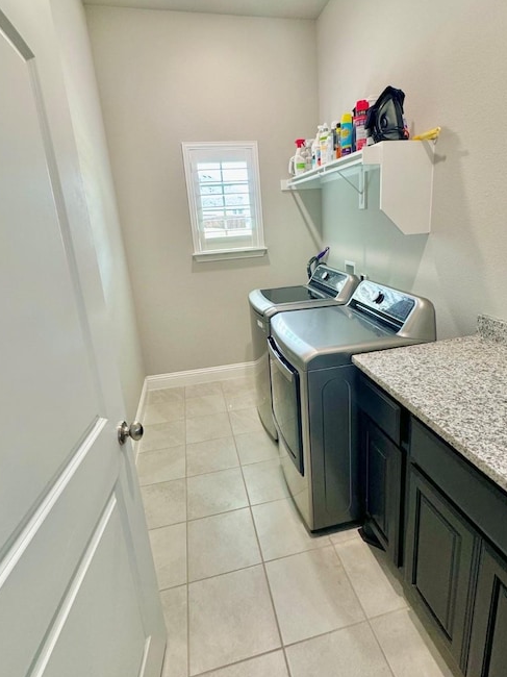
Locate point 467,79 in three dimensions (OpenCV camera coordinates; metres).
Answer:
(0.86, -1.04, 1.27)

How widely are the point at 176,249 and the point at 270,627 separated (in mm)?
2403

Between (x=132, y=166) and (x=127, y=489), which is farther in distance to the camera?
(x=132, y=166)

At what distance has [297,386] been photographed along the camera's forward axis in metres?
1.52

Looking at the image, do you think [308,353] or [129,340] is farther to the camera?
[129,340]

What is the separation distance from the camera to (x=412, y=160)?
152cm

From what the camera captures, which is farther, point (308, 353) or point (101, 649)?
point (308, 353)

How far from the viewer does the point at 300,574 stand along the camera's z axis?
1556mm

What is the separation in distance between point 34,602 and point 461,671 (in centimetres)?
119

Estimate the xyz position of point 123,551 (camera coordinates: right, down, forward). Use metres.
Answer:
(-0.35, 0.57, 1.02)

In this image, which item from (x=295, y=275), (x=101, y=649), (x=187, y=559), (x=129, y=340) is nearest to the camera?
(x=101, y=649)

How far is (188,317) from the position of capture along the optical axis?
302 centimetres

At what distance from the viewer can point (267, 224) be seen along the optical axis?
2882mm

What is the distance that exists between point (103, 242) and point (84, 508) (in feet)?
5.51

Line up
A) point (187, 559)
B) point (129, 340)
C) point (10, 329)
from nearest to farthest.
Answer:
point (10, 329)
point (187, 559)
point (129, 340)

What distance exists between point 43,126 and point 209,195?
214cm

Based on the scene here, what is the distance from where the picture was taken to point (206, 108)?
2513 millimetres

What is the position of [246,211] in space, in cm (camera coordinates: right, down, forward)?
(-5, -107, 282)

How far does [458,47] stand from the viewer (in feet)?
4.20

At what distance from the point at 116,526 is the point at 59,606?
0.28 m

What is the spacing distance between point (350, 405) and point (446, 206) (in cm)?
101

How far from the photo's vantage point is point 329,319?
5.88 feet

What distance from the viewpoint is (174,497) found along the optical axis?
2.03 m
